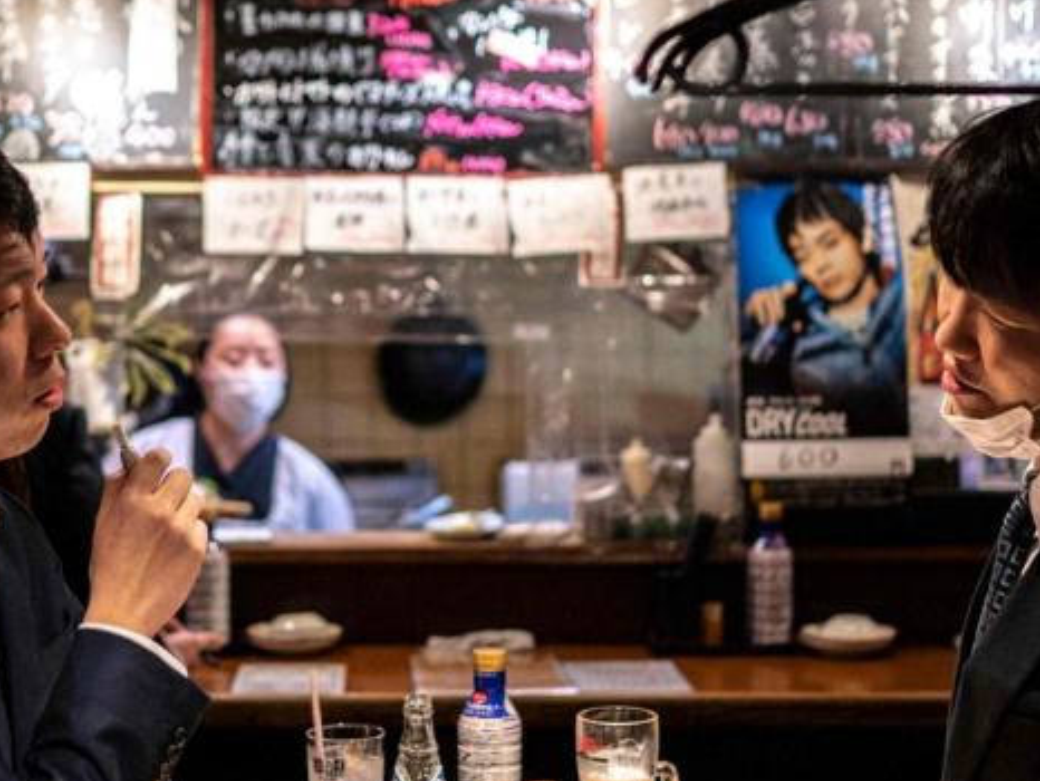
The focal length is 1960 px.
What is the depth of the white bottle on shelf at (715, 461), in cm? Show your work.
Edge pixels: (716, 412), (719, 522)
Actual size ~ 31.0 cm
Size in the image = sqrt((719 - 716)**2 + (522 - 412)**2) = 110 px
Distance = focal length * actual size / size in the image = 1960 * 31.0 / 110 = 552.4 cm
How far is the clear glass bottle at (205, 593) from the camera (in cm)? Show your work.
Edge pixels: (223, 547), (190, 630)
Actual size ~ 24.1 cm
Size in the image = sqrt((223 - 190)**2 + (630 - 547)**2) = 89 px
Distance = focal length * actual size / size in the image = 1960 * 24.1 / 89 = 530.7 cm
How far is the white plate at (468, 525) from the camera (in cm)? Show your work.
Edge pixels: (423, 527), (504, 524)
Actual size ~ 22.8 cm
Size in the image = sqrt((504 - 423)**2 + (527 - 524)**2) = 81 px
Distance = focal length * actual size / size in the image = 1960 * 22.8 / 81 = 551.7 cm
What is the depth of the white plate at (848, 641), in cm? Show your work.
Edge pixels: (798, 641), (896, 638)
Actual size ~ 26.1 cm
Size in the image = sqrt((896 - 798)**2 + (641 - 638)**2) = 98 px
Distance = focal length * actual size / size in the image = 1960 * 26.1 / 98 = 522.0 cm
